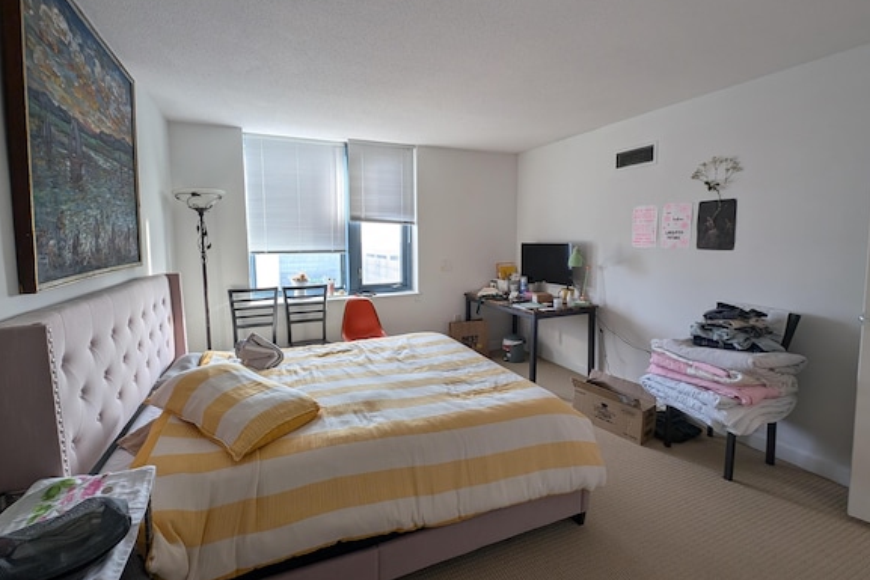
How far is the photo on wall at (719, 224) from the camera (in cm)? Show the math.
Endpoints: (716, 199), (716, 250)
Actual span: about 36.7 cm
Span in the image = 250 - 199 = 51 px
Focal length: about 370 px
Distance = focal length * actual span / span in the image = 370 * 36.7 / 51 = 266.3 cm
